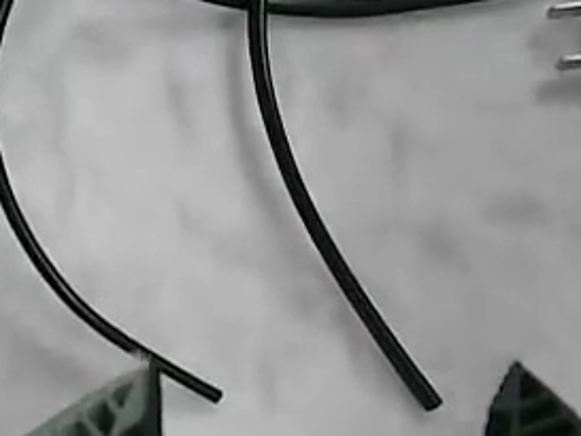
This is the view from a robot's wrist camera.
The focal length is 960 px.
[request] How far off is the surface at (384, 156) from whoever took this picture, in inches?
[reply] 9.0
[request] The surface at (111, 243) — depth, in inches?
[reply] 8.9
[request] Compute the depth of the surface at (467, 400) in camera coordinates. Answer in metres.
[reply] 0.216
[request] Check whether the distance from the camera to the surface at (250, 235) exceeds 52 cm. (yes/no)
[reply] No.
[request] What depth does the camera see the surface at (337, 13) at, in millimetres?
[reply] 231
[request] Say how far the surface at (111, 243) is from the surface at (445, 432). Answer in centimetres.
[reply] 8.8
